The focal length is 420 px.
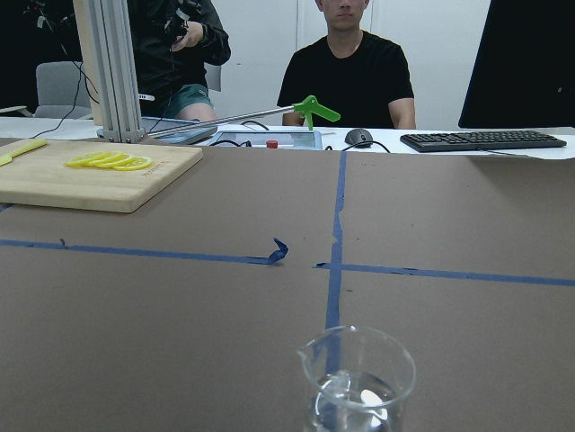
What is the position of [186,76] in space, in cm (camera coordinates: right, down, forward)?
(-42.8, -57.6, 174.0)

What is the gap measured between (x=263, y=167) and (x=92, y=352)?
1.370ft

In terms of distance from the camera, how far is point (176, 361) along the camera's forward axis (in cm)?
26.9

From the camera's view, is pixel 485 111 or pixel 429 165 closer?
pixel 429 165

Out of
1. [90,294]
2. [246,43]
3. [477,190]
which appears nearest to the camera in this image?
[90,294]

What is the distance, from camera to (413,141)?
1.170 m

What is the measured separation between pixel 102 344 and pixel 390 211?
0.340 metres

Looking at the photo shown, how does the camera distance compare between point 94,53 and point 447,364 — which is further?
point 94,53

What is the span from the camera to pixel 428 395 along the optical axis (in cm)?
24.5

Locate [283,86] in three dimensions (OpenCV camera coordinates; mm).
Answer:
(-20, -511, 1665)

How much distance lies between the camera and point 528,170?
0.646 meters

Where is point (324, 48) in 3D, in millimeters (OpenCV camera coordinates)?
(139, -639, 1596)

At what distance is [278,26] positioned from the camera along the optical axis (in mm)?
2443

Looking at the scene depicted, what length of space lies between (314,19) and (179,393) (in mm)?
2497

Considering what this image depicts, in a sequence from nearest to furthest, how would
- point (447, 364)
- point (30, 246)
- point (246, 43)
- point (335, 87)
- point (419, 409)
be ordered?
point (419, 409) < point (447, 364) < point (30, 246) < point (335, 87) < point (246, 43)

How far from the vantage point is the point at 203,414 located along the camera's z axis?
23.1 centimetres

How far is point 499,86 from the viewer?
0.732m

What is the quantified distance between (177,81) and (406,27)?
142.3 cm

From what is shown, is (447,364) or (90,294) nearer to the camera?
(447,364)

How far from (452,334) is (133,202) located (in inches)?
14.35

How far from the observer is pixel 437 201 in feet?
1.731

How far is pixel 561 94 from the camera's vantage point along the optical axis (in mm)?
761

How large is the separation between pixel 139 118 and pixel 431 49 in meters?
2.150
